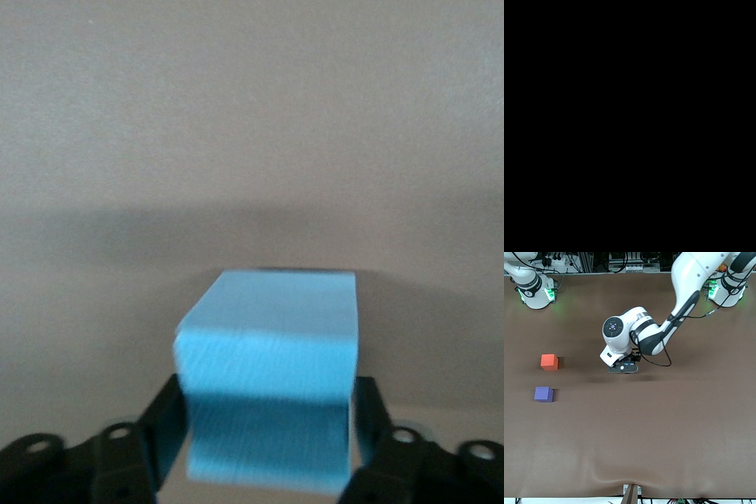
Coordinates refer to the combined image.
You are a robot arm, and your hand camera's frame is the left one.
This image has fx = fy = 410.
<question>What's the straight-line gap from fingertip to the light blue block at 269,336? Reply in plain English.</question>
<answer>The gap between the jaw tips and the light blue block at 269,336 is about 49 millimetres.</answer>
